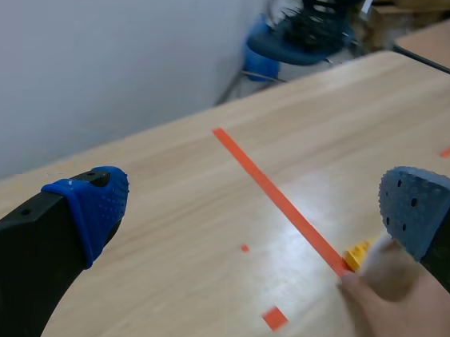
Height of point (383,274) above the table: 0.048 m
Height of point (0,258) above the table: 0.290 m
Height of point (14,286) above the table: 0.282 m
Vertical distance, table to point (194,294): 0.000 m
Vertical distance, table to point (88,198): 0.276 m
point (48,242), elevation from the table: 0.279 m
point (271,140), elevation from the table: 0.000 m
